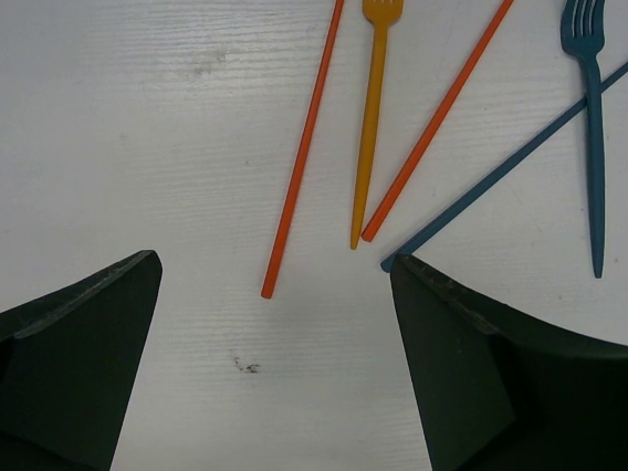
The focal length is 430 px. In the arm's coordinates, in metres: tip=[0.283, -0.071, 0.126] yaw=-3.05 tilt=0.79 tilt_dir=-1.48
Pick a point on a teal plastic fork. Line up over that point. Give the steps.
Teal plastic fork: pixel (592, 106)
Where the gripper would land: (282, 224)
Error right in the picture ≈ 0.176 m
Error up in the picture ≈ 0.068 m
Picture right, in the arm's axes = (cos(yaw), sin(yaw)) = (cos(-3.05), sin(-3.05)) = (-0.996, -0.091)
Picture up, in the arm's axes = (-sin(yaw), cos(yaw)) = (0.091, -0.996)
Move = error right * picture right + error up * picture up = 0.176 * (-0.996, -0.091) + 0.068 * (0.091, -0.996) = (-0.169, -0.084) m
Goal = tip + move = (0.283, -0.071) + (-0.169, -0.084) = (0.114, -0.155) m
Distance to move = sqrt((-0.169)^2 + (-0.084)^2) = 0.189 m
Lined up before the move (within 0.02 m)? 0.189 >= 0.02, so no
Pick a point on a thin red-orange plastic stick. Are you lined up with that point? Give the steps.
Thin red-orange plastic stick: pixel (304, 139)
Where the gripper would land: (282, 224)
Error right in the picture ≈ 0.014 m
Error up in the picture ≈ 0.050 m
Picture right, in the arm's axes = (cos(yaw), sin(yaw)) = (cos(-3.05), sin(-3.05)) = (-0.996, -0.091)
Picture up, in the arm's axes = (-sin(yaw), cos(yaw)) = (0.091, -0.996)
Move = error right * picture right + error up * picture up = 0.014 * (-0.996, -0.091) + 0.050 * (0.091, -0.996) = (-0.009, -0.051) m
Goal = tip + move = (0.283, -0.071) + (-0.009, -0.051) = (0.274, -0.122) m
Distance to move = sqrt((-0.009)^2 + (-0.051)^2) = 0.052 m
Lined up (within 0.02 m)? 0.052 >= 0.02, so no
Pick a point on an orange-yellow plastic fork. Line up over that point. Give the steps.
Orange-yellow plastic fork: pixel (375, 84)
Where the gripper would land: (282, 224)
Error right in the picture ≈ 0.054 m
Error up in the picture ≈ 0.080 m
Picture right, in the arm's axes = (cos(yaw), sin(yaw)) = (cos(-3.05), sin(-3.05)) = (-0.996, -0.091)
Picture up, in the arm's axes = (-sin(yaw), cos(yaw)) = (0.091, -0.996)
Move = error right * picture right + error up * picture up = 0.054 * (-0.996, -0.091) + 0.080 * (0.091, -0.996) = (-0.047, -0.085) m
Goal = tip + move = (0.283, -0.071) + (-0.047, -0.085) = (0.236, -0.156) m
Distance to move = sqrt((-0.047)^2 + (-0.085)^2) = 0.097 m
Lined up before the move (within 0.02 m)? 0.097 >= 0.02, so no
